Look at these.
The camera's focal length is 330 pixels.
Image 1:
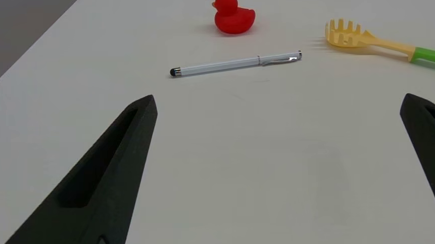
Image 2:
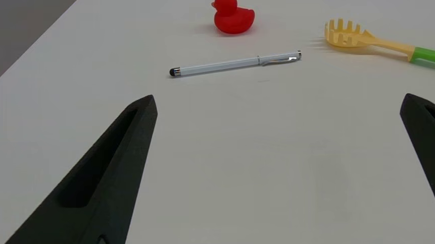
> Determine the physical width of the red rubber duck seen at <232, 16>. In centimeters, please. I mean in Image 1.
3.7 centimeters
